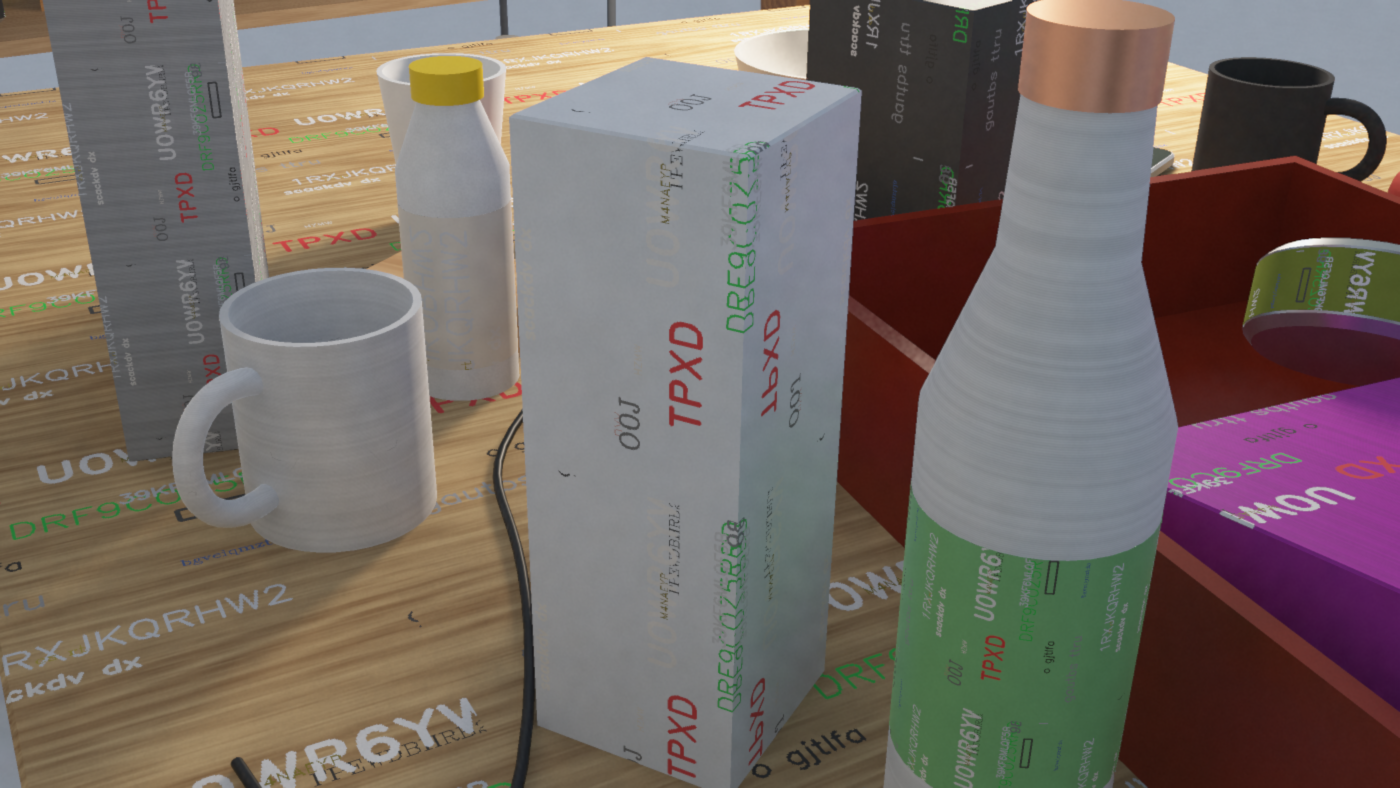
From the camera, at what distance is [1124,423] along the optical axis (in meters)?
0.322

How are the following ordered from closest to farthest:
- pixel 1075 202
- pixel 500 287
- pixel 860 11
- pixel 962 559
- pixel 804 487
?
1. pixel 1075 202
2. pixel 962 559
3. pixel 804 487
4. pixel 500 287
5. pixel 860 11

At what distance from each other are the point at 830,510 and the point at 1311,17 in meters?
5.165

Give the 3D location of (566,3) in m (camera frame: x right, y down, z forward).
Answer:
(-0.458, -1.340, 5.045)

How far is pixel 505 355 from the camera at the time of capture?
2.131 ft

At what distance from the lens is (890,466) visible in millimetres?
545

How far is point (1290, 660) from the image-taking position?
36.9 centimetres

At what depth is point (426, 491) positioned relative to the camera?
0.557m

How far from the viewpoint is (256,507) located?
524mm

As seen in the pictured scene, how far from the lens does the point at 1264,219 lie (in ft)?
2.402

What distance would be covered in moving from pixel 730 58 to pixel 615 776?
0.848 meters

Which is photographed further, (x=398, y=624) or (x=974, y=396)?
(x=398, y=624)

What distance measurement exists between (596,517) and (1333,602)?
198mm

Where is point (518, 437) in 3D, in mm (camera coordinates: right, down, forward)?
(-76, 18, 618)

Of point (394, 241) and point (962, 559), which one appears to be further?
point (394, 241)

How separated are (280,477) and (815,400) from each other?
0.217 m

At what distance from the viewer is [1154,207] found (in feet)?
2.294

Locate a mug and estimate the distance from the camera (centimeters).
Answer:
(1276, 115), 85.2 centimeters
